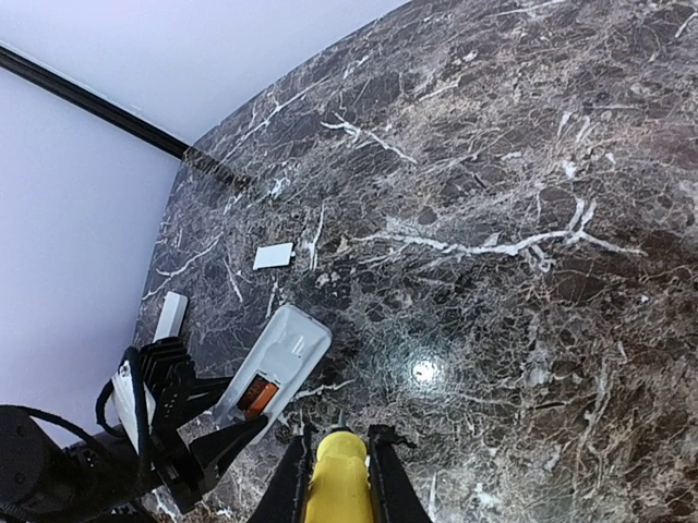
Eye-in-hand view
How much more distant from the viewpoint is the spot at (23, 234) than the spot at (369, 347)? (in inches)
9.8
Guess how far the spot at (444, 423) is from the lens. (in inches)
8.6
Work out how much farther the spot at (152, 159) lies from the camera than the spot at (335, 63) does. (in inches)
12.0
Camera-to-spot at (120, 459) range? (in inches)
7.9
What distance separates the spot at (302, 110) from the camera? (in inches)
18.6
